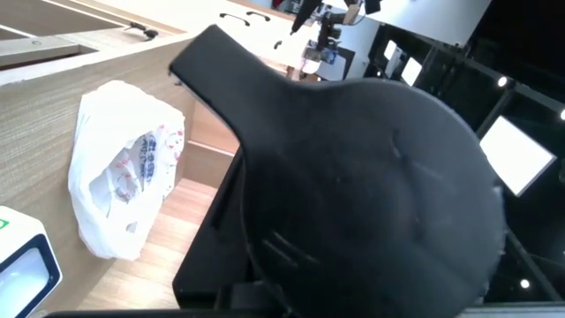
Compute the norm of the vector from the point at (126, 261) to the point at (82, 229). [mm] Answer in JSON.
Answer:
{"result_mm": 299}
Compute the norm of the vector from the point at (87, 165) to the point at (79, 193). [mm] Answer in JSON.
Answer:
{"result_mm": 38}
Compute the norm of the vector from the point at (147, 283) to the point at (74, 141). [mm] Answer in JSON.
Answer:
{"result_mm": 389}
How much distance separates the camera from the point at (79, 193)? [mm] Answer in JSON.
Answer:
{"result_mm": 386}
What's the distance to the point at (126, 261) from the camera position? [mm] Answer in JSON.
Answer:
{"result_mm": 683}
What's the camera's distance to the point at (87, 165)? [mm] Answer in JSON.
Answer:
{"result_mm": 390}
